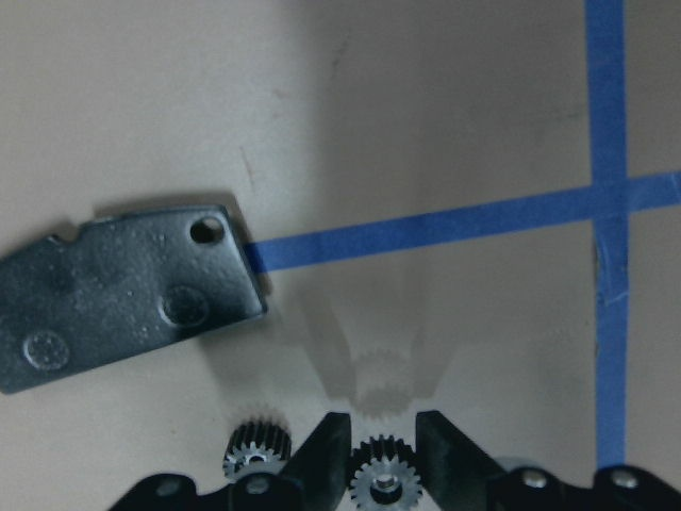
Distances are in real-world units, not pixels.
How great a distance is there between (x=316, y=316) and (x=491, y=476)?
7.3cm

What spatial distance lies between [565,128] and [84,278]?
5.70 inches

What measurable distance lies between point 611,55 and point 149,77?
12.7 centimetres

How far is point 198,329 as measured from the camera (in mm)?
148

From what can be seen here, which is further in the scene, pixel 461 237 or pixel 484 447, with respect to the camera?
pixel 484 447

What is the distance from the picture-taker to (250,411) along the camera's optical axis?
17.2 cm

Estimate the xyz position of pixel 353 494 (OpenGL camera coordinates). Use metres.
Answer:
(0.002, -0.067, -0.137)

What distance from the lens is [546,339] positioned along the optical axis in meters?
0.16

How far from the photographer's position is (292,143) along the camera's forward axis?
0.14m

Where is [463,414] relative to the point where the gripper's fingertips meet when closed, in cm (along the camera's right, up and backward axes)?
(3.0, 0.2, -1.3)

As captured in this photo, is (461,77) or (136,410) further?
(136,410)

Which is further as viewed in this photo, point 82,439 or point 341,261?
point 82,439

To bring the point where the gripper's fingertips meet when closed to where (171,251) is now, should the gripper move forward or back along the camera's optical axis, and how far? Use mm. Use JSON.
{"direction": "back", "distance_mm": 20}

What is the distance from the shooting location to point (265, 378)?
168 millimetres

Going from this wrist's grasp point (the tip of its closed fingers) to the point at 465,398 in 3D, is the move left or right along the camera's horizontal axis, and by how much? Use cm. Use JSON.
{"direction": "right", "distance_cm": 3.0}

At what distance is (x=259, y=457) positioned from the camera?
0.543 feet

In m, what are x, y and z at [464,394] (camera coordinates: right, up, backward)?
(0.041, -0.049, -0.171)

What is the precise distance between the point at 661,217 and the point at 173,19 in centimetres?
15.2

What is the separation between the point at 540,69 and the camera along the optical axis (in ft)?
0.45

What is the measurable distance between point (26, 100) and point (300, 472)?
0.12 metres

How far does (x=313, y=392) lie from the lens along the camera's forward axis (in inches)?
6.69

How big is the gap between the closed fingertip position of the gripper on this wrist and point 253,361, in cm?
4.8

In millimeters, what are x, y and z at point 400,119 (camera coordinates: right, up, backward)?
(16, 38, -140)

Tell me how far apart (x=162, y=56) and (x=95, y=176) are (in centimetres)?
4.0

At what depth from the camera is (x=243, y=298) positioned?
0.14 m
